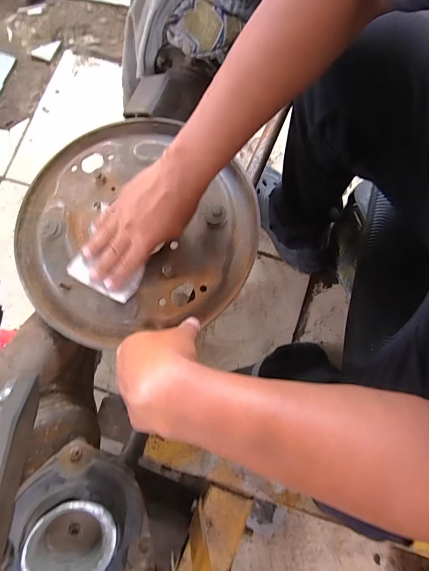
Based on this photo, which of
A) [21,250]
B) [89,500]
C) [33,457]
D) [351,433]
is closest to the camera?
[351,433]

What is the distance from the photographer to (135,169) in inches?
17.20

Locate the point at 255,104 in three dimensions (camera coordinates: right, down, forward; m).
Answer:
(0.036, -0.159, 0.293)

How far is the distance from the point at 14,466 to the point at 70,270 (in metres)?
0.208

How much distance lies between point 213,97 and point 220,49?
0.688 ft

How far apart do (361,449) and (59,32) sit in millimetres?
1180

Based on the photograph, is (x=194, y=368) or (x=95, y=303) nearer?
(x=194, y=368)

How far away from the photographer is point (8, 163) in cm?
84.9

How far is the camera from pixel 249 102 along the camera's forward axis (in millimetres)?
291

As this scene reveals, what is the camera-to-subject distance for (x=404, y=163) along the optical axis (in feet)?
1.433

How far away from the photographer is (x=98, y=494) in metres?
0.326

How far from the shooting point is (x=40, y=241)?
1.323 feet

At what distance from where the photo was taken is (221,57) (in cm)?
45.2

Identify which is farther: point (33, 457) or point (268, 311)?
point (268, 311)

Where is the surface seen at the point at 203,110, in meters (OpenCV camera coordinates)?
(-0.010, -0.158, 0.303)

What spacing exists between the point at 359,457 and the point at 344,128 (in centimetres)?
34.9

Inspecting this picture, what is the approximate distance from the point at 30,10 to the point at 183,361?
1.177 metres

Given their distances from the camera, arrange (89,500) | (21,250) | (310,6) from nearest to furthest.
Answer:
(310,6) → (89,500) → (21,250)

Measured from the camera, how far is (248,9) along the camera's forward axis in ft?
1.411

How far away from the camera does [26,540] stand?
0.289 meters

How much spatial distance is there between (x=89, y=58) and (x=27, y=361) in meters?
0.855

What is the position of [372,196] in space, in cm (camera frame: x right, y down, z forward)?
(25.7, -14.5, 54.0)

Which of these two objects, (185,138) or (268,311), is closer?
(185,138)
